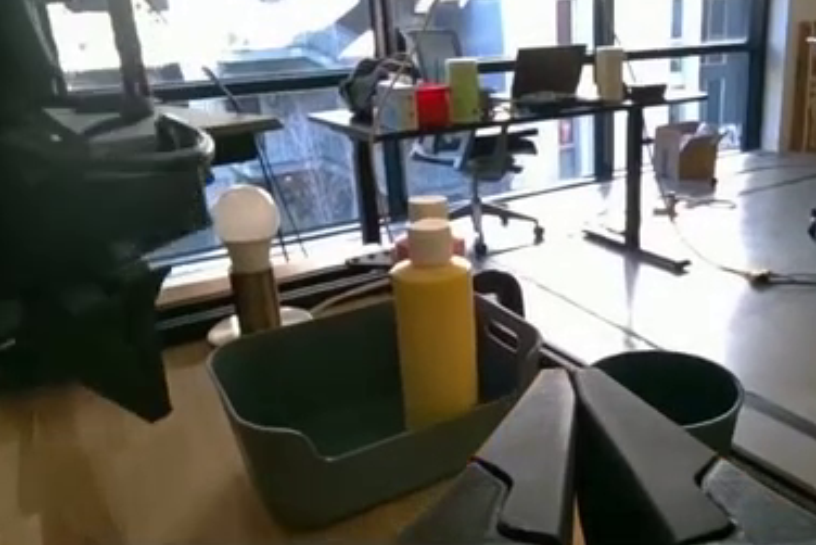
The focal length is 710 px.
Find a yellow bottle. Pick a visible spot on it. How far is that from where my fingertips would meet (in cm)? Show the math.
Where the fingertips would meet: pixel (583, 391), depth ≈ 10.9 cm
Yellow bottle: pixel (430, 281), depth ≈ 42.3 cm
Ahead = object depth − fingertip depth = 42.3 − 10.9 = 31.4 cm
Right of the fingertips ≈ -6.1 cm
Down from the fingertips ≈ -1.3 cm
Total distance = √(ahead² + right² + down²) = √(31.4² + (-6.1)² + (-1.3)²) = 32.0 cm
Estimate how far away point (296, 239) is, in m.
3.62
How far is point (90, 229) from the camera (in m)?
0.33
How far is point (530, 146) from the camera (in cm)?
359.3
